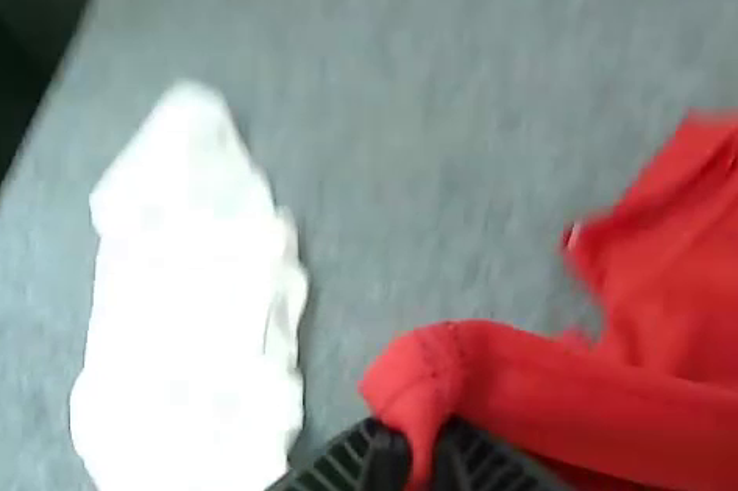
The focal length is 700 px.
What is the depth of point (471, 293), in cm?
38.0
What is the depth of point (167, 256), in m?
0.403
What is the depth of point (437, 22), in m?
0.458
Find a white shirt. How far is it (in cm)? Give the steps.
Pixel: (191, 339)
Opposite edges: (86, 345), (298, 353)
Size in the image = √((298 − 86)² + (353 − 345)²) = 212 px
True size ≈ 12.0 cm
Depth = focal length × true size / size in the image = 700 × 12.0 / 212 = 39.6 cm
